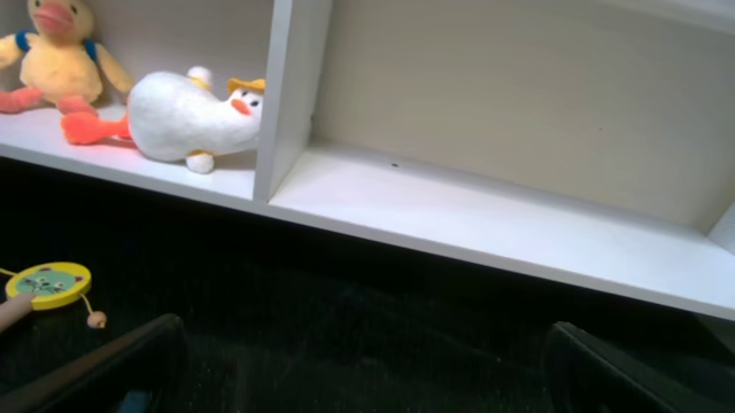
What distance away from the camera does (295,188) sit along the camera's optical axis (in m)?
0.347

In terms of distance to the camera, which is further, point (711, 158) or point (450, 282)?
point (711, 158)

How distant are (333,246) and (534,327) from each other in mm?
230

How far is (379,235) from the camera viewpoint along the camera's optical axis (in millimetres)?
322

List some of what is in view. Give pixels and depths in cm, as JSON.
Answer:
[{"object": "rattle", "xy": [47, 285], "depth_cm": 28.3}]

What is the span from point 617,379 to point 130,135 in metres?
0.390

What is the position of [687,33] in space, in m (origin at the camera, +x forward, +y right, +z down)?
(0.405, 0.348, -0.191)

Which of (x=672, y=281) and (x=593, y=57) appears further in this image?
(x=593, y=57)

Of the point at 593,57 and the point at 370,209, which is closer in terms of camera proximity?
the point at 370,209

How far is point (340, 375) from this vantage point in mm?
286

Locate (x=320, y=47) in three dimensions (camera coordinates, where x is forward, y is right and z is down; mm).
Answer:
(400, -47, -174)

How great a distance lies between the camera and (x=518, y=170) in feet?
1.583

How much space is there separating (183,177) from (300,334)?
16.4 centimetres

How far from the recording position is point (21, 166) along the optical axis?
440 millimetres

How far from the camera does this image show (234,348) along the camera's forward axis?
11.27 inches

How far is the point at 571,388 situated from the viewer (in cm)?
8.5

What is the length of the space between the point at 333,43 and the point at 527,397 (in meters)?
0.402

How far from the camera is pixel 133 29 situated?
0.418m
